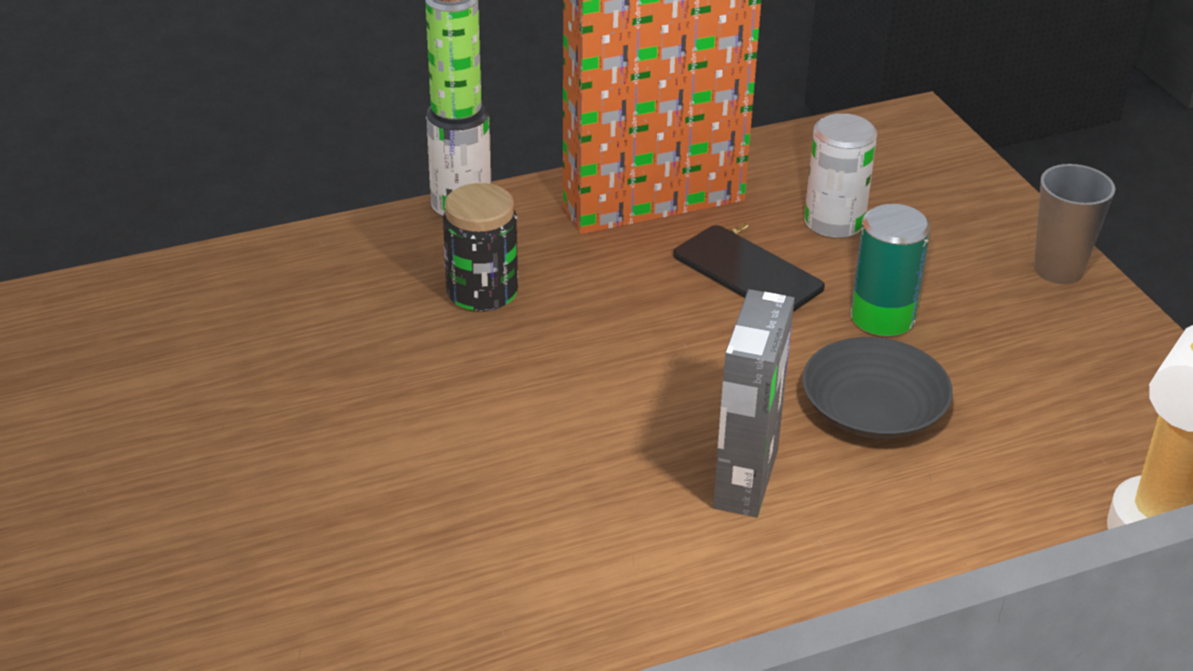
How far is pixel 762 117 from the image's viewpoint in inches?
142.67

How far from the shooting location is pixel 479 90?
1823mm

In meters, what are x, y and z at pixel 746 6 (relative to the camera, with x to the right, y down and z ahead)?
(0.153, -0.335, 1.778)

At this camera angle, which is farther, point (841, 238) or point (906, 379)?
point (841, 238)

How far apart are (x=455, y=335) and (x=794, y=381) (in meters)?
0.340

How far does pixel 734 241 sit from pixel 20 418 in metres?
0.746

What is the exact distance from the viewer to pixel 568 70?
1.797m

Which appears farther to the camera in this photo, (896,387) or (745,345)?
(896,387)

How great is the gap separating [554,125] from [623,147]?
70.01 inches

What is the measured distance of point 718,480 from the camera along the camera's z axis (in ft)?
5.021

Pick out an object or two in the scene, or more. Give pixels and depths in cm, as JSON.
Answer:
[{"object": "can", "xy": [889, 269], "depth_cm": 169.3}, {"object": "phone", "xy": [746, 266], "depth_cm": 182.6}]

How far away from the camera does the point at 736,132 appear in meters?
1.873

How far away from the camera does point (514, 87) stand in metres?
3.706

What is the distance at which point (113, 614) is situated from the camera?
144.5 centimetres

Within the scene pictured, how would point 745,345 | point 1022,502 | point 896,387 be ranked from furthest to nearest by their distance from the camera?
point 896,387
point 1022,502
point 745,345

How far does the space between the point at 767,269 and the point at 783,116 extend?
73.34 inches

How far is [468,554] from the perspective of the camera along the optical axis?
1.506 m

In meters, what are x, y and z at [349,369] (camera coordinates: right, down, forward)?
(-0.240, 0.033, 1.697)
